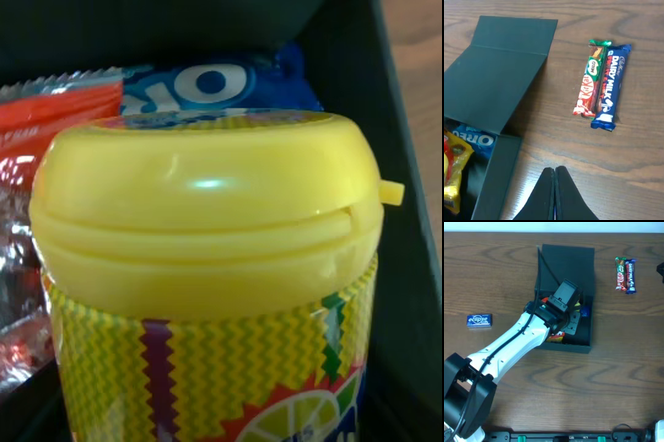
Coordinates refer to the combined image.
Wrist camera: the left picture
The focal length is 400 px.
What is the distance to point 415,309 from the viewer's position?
0.139 m

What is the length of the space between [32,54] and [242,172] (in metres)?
0.116

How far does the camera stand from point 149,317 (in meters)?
0.053

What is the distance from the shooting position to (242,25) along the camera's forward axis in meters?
0.151

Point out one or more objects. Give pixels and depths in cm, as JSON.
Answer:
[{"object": "blue Oreo pack", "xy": [212, 84], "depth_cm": 15.3}, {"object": "box wall", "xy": [408, 282], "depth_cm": 14.0}, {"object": "yellow bottle", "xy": [205, 233], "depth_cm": 5.0}]

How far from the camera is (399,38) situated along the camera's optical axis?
209 mm

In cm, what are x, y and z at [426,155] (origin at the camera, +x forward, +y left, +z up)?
(21.2, -10.9, 3.5)

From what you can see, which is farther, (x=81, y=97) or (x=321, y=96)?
(x=321, y=96)

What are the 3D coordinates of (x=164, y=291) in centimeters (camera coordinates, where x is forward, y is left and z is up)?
(5.1, 0.7, -0.9)

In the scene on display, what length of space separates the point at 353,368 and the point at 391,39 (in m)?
0.198

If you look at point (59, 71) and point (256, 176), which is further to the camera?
point (59, 71)

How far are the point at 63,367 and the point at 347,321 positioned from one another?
0.045m

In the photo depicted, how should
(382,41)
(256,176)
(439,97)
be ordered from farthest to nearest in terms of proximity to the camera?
(439,97), (382,41), (256,176)

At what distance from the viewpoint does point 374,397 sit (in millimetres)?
69

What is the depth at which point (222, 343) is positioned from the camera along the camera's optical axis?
0.052m

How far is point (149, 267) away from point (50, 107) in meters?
0.067

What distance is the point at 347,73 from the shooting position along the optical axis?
0.470 ft

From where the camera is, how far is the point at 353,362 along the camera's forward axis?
6.2 cm
